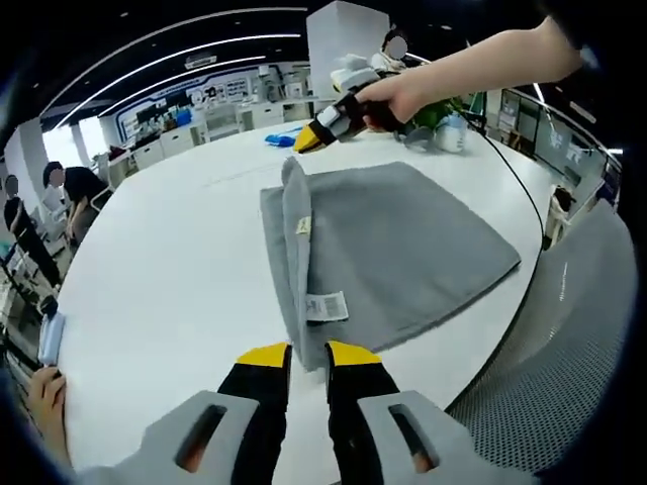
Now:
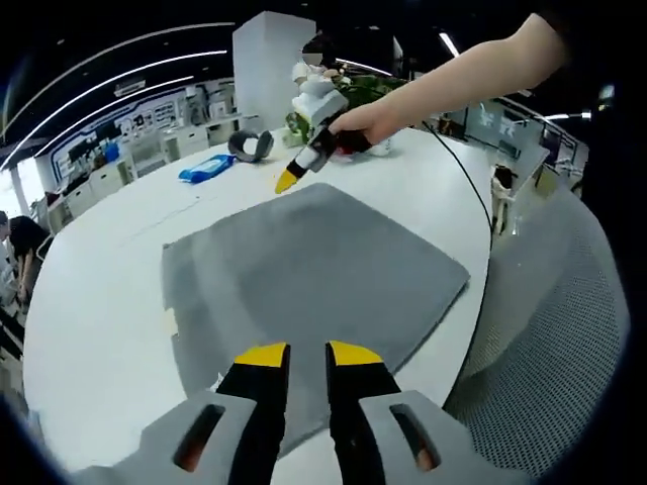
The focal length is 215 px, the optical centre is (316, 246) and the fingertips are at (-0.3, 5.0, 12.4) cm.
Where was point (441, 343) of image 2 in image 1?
[482, 314]
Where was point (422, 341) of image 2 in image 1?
[461, 307]
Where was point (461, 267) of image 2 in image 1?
[513, 250]
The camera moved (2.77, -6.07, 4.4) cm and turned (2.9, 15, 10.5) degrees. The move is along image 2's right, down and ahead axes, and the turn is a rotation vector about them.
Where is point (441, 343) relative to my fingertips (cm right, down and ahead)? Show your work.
In image 1: (482, 314)
Lens distortion: too large to triangulate
Depth ≈ 18.8 cm
Right of the camera ≈ 13.7 cm
Down from the camera ≈ 10.6 cm
Offset = (right, down, depth) - fingertips = (13.7, 10.6, 18.8) - (-0.3, 5.0, 12.4) = (14.0, 5.6, 6.4) cm
Is that point where the fingertips would close? no
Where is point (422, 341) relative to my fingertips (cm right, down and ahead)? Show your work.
In image 1: (461, 307)
Lens distortion: too large to triangulate
Depth ≈ 19.3 cm
Right of the camera ≈ 11.3 cm
Down from the camera ≈ 10.2 cm
Offset = (right, down, depth) - fingertips = (11.3, 10.2, 19.3) - (-0.3, 5.0, 12.4) = (11.6, 5.2, 6.9) cm
Is that point where the fingertips would close? no
